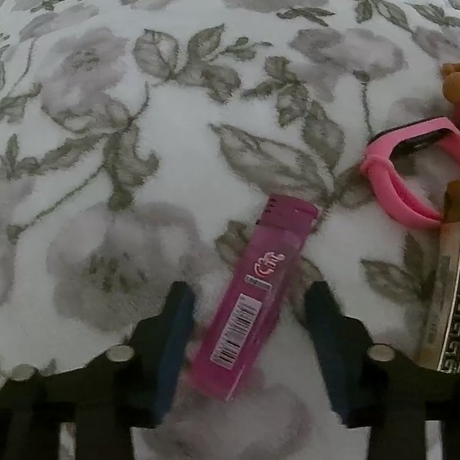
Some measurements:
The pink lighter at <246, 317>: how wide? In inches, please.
~0.8 in
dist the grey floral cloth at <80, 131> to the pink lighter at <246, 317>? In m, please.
~0.120 m
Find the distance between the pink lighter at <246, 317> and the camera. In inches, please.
~4.3 in
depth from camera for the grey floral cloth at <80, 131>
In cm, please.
~15.1 cm
